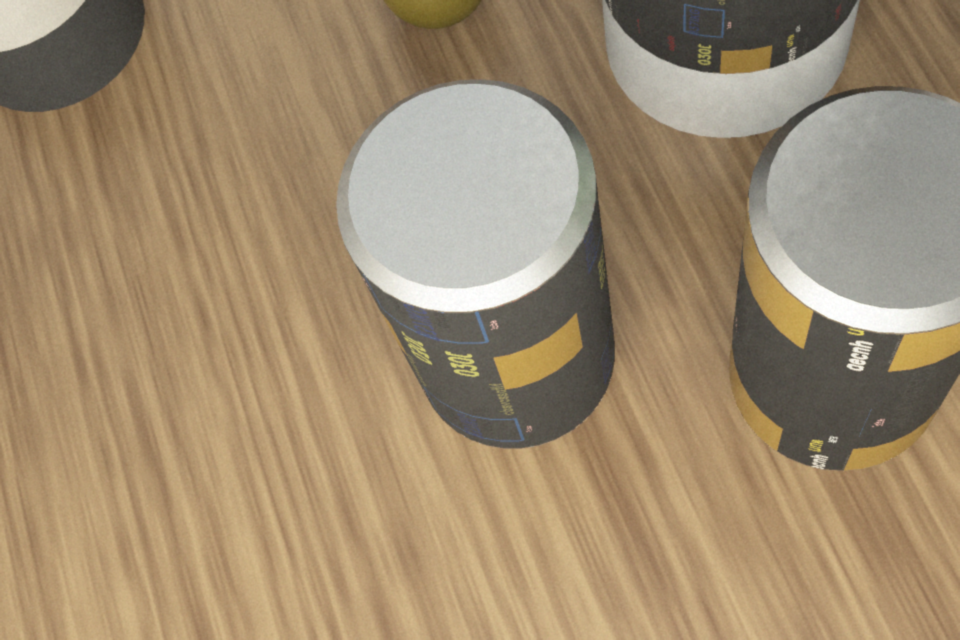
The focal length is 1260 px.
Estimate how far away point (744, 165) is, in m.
0.440
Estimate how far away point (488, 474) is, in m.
0.410
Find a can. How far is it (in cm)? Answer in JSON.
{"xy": [485, 257], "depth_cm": 30.4}
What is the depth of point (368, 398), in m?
0.426
